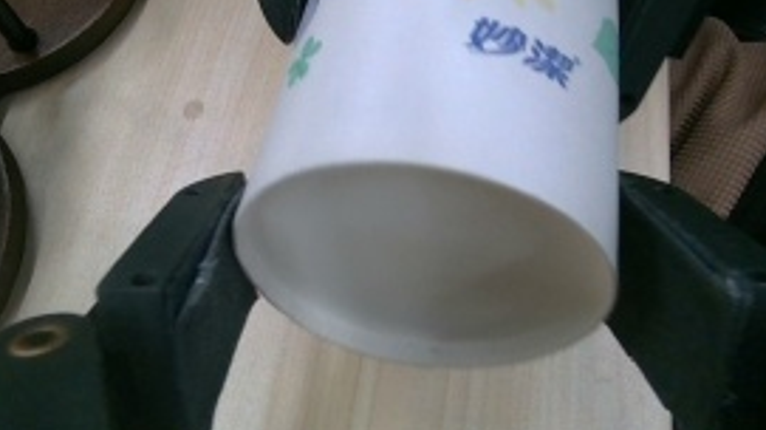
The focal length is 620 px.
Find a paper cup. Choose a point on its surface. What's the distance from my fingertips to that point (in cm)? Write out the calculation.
Where the fingertips would meet: at (417, 216), depth ≈ 11.4 cm
Paper cup: at (428, 213), depth ≈ 7.6 cm
Ahead = object depth − fingertip depth = 7.6 − 11.4 = -3.8 cm
Right of the fingertips ≈ -0.2 cm
Down from the fingertips ≈ -0.3 cm
Straight-line distance = √(ahead² + right² + down²) = √((-3.8)² + (-0.2)² + (-0.3)²) = 3.8 cm
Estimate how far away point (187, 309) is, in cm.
6.8
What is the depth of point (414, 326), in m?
0.100
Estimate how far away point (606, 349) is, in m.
0.171
